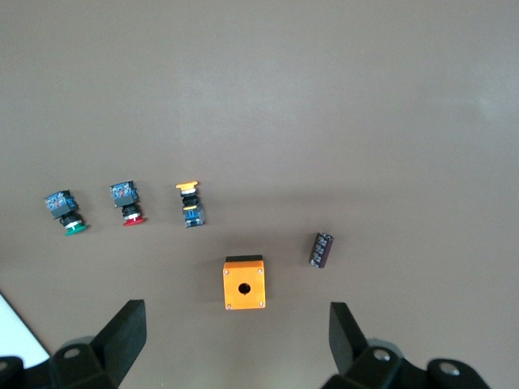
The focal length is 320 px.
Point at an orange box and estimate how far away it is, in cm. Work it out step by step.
Location: (244, 271)
Endpoints: (242, 256), (245, 309)
Apparent size = sqrt((245 - 242)**2 + (309 - 256)**2) = 53 px
Physical size ~ 9.4 cm
Distance = focal length * physical size / apparent size = 320 * 9.4 / 53 = 56.8 cm
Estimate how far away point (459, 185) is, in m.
0.598
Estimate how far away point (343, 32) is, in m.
0.542
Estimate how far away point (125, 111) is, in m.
0.555
